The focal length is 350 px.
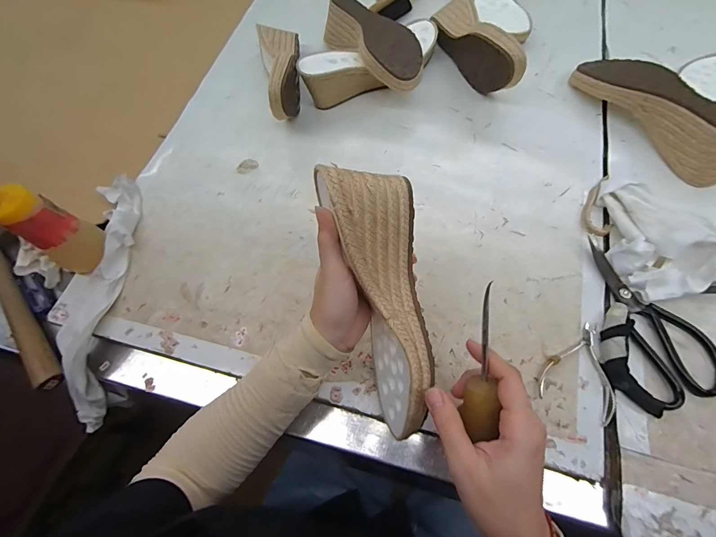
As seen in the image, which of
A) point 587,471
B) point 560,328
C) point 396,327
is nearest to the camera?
point 396,327

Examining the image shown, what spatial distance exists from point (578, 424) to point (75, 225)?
0.614 meters

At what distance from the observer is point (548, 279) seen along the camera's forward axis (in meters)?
0.418

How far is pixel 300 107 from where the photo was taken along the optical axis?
0.573 meters

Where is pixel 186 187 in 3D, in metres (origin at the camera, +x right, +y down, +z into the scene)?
(-0.255, -0.120, 0.526)

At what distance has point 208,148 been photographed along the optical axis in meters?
0.549

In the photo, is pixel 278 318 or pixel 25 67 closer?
pixel 278 318

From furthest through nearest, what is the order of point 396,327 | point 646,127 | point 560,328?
point 646,127 → point 560,328 → point 396,327

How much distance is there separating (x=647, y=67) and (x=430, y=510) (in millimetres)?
699

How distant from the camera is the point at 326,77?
0.513 m

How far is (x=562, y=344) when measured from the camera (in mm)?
385

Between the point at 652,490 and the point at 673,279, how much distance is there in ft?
0.701

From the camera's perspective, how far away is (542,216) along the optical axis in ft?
1.492

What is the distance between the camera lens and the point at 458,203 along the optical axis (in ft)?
1.547

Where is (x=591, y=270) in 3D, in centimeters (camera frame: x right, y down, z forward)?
(27.7, 0.3, 42.1)

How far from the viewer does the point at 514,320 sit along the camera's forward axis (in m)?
0.401

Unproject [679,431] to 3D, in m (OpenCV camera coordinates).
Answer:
(0.311, 0.158, 0.343)

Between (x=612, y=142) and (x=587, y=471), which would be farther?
(x=612, y=142)

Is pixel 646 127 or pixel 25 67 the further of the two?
pixel 25 67

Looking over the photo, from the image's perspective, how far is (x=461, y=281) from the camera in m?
0.425

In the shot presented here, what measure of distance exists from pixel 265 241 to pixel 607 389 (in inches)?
16.77

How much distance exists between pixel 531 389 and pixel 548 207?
234 millimetres

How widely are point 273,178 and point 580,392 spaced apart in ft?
1.526
